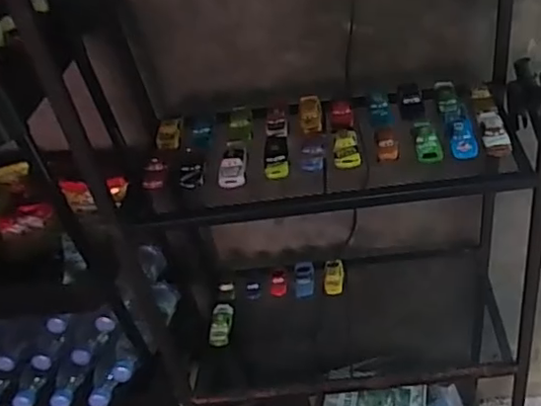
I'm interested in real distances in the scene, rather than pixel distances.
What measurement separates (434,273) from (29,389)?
0.819m

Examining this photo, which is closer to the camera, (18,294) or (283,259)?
(18,294)

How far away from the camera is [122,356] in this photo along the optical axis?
104.1 cm

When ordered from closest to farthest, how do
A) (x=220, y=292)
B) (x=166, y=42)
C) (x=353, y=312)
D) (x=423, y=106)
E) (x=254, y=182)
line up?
(x=423, y=106)
(x=166, y=42)
(x=254, y=182)
(x=220, y=292)
(x=353, y=312)

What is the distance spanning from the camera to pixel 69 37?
87.4 cm

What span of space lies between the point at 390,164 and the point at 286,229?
0.276 metres

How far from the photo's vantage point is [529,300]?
83.2cm

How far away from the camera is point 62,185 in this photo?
1.005m

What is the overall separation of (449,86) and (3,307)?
33.49 inches

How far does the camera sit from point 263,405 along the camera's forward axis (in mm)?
1506

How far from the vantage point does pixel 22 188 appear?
1033mm

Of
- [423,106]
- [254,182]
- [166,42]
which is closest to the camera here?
[423,106]

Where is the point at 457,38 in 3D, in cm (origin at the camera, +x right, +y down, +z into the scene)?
(29.7, -26.1, 86.6)

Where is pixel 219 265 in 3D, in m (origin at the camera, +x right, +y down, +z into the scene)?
(-0.098, 0.128, 1.217)

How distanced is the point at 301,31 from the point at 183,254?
1.641 ft

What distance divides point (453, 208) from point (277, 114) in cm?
42.3

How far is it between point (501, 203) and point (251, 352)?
0.701 metres

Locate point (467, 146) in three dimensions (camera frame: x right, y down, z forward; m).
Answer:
(0.271, -0.077, 0.751)

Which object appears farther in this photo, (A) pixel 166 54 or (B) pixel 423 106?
(A) pixel 166 54

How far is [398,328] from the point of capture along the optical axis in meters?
1.360

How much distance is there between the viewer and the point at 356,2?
2.804ft

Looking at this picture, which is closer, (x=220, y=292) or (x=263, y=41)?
(x=263, y=41)

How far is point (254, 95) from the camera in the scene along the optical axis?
39.96 inches
